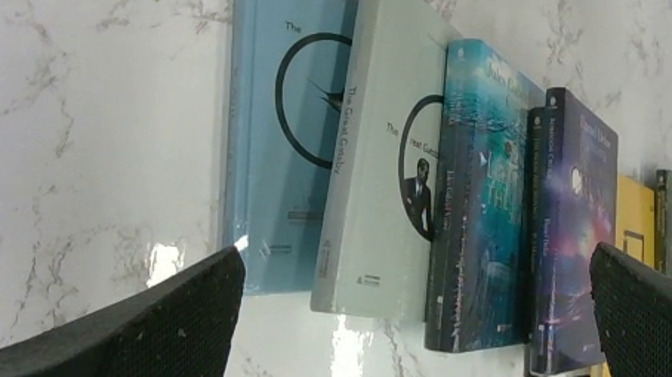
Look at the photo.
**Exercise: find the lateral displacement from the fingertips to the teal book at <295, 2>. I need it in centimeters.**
Left by 8 cm

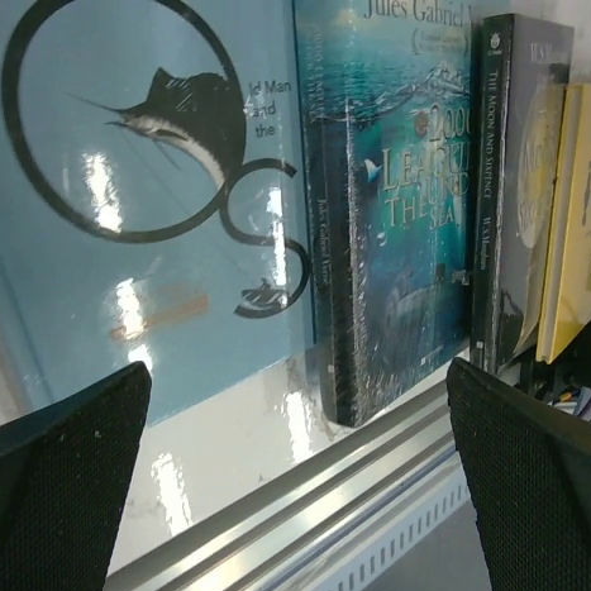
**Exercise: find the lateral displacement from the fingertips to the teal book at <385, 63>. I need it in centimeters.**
Right by 4 cm

